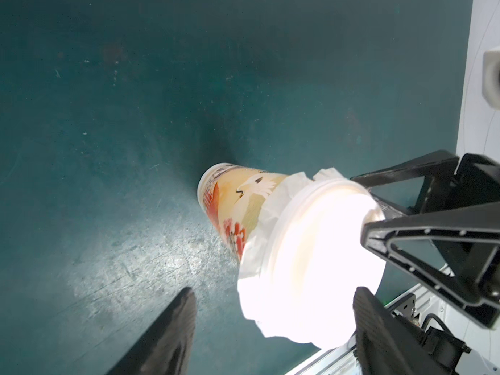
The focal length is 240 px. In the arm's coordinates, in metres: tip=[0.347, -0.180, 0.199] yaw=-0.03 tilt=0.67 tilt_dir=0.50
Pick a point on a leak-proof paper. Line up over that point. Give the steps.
Leak-proof paper: pixel (255, 254)
Going straight down, the gripper lands at: (240, 268)
Offset right in the image ~ 0.009 m
Offset up in the image ~ 0.005 m
Image right, in the arm's axes = (cos(yaw), sin(yaw)) = (cos(-0.03), sin(-0.03)) = (1.000, -0.030)
Image up, in the arm's axes = (-sin(yaw), cos(yaw)) = (0.030, 1.000)
Move = offset right * image right + offset up * image up = 0.009 * (1.000, -0.030) + 0.005 * (0.030, 1.000) = (0.009, 0.005) m
Target = tip + move = (0.347, -0.180) + (0.009, 0.005) = (0.356, -0.175) m
Length of the move = sqrt(0.009**2 + 0.005**2) = 0.010 m
Lined up before moving (within 0.02 m)? 0.010 < 0.02, so yes
